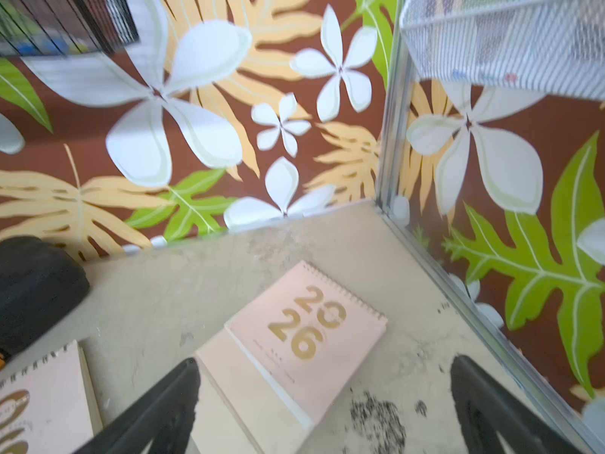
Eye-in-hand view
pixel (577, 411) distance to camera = 26 centimeters
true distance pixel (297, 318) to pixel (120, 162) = 34 centimeters
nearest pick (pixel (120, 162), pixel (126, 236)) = pixel (120, 162)
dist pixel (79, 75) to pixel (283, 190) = 31 centimeters
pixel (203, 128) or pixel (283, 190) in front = pixel (203, 128)
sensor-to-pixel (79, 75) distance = 34 centimeters
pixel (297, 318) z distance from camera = 33 centimeters
